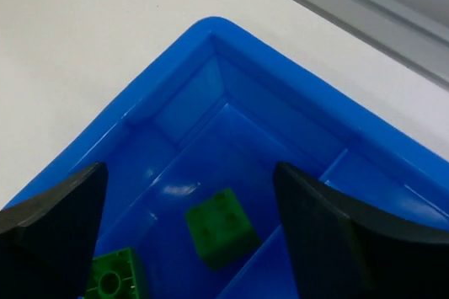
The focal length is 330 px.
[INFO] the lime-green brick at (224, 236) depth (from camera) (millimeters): 175
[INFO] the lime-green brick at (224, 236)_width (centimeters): 3.2
